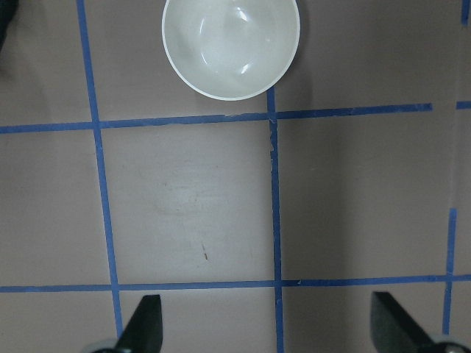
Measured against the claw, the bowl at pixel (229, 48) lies left.
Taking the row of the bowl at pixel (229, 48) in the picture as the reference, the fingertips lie below it.
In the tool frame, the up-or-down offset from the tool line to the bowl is 0.19 m up.
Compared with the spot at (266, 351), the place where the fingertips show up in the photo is higher.
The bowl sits 0.44 m from the camera.
